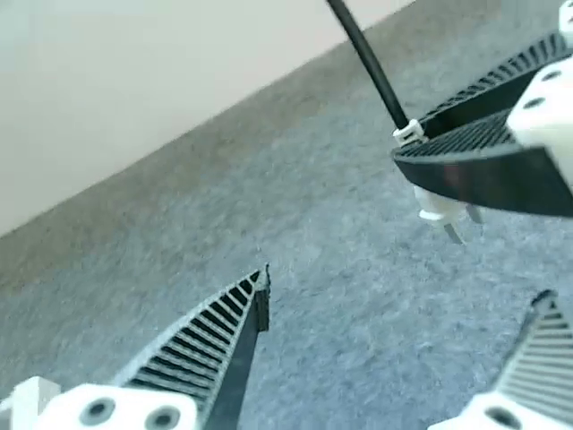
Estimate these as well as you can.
Input: Tell me how far into the scene the point at column 294, row 207 sits, measured from the camera.
A: 110.7 centimetres B: 34.0 centimetres C: 61.3 centimetres D: 18.8 centimetres
Output: B
Input: So which is further, the point at column 338, row 182 or the point at column 209, row 375?
A: the point at column 209, row 375 B: the point at column 338, row 182
Output: B
Input: Could you work out the distance between the point at column 444, row 19 and the point at column 338, row 182?
A: 22.4 centimetres B: 40.0 centimetres C: 71.4 centimetres
Output: A
Input: If I'm looking through this camera, how far away is the point at column 160, row 377?
A: 38.7 centimetres B: 8.4 centimetres C: 18.1 centimetres D: 83.1 centimetres
Output: B
Input: How far is the point at column 246, row 413 from where the picture was taken?
A: 25.7 centimetres B: 42.3 centimetres
Output: A
Input: In terms of depth, which comes first from the camera: the point at column 444, row 19 or the point at column 180, row 278?
A: the point at column 180, row 278 B: the point at column 444, row 19
Output: A
Input: From the point at column 246, row 413, how far is the point at column 209, row 375?
A: 19.2 centimetres B: 40.1 centimetres
Output: A
